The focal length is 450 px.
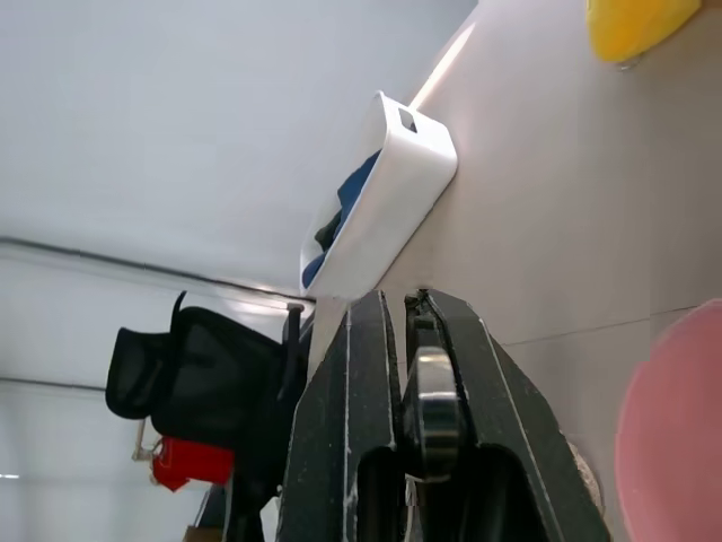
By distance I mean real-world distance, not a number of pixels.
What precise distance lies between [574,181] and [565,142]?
1.47 inches

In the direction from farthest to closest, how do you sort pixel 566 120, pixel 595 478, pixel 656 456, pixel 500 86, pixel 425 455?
pixel 500 86 → pixel 566 120 → pixel 595 478 → pixel 656 456 → pixel 425 455

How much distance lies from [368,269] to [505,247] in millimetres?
210

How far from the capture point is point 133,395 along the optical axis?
1.171 m

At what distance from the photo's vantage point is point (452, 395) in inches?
2.44

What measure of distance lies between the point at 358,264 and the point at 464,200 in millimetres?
156

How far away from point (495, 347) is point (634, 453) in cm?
17.4

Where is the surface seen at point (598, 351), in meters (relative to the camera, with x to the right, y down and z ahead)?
(0.149, 0.050, 0.272)

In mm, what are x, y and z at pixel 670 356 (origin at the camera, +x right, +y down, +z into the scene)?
(136, 37, 190)

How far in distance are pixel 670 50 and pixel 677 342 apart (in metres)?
0.201

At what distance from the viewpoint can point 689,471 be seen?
0.191 m

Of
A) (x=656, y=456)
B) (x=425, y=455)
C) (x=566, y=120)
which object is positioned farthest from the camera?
(x=566, y=120)

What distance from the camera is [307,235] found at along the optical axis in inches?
25.22

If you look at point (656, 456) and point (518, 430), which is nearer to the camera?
point (518, 430)

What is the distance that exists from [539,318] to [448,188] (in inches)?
8.21

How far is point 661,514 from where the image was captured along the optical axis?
7.29 inches

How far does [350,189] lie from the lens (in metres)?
0.545

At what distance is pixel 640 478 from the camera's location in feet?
0.631

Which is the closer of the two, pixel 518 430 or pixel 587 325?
pixel 518 430

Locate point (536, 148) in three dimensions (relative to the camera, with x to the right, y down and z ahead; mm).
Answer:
(151, -102, 370)

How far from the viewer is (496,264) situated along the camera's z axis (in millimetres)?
384

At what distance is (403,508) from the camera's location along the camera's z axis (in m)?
0.061
